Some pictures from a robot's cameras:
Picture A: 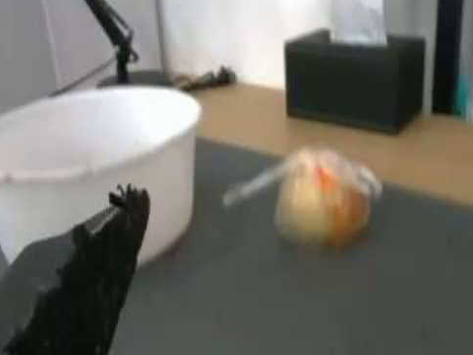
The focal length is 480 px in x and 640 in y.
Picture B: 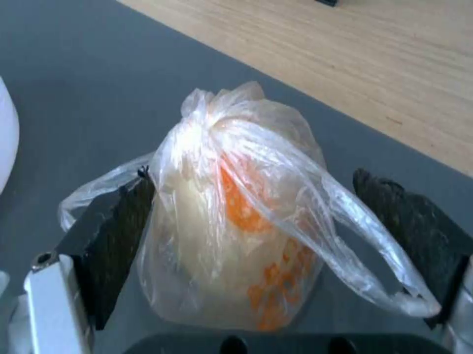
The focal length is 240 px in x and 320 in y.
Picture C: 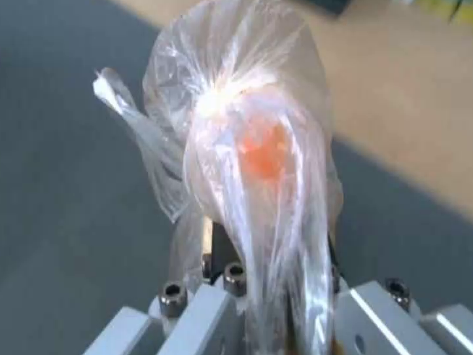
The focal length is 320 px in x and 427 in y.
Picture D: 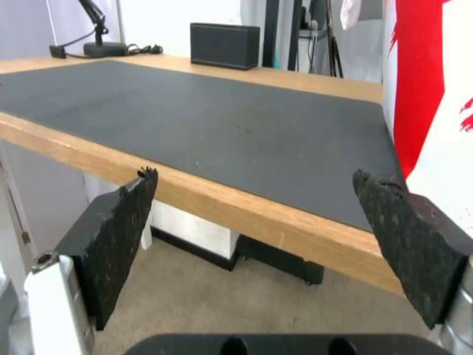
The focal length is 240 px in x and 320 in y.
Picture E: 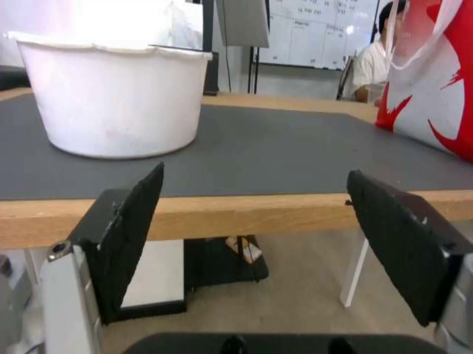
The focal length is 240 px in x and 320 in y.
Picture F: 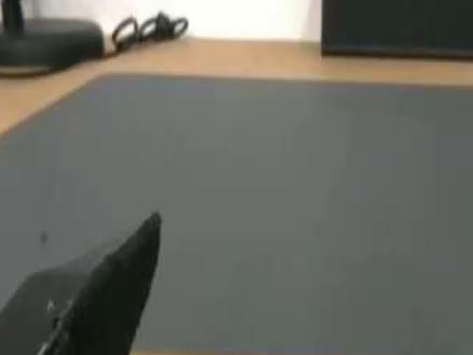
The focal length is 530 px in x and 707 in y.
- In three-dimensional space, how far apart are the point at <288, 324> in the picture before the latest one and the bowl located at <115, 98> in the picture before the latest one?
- 111.1 centimetres
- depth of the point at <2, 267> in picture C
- 15.1 centimetres
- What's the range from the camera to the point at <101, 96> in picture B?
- 20.1 centimetres
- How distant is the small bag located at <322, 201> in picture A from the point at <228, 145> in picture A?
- 28.2 centimetres
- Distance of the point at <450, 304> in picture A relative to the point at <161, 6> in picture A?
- 90.3 centimetres
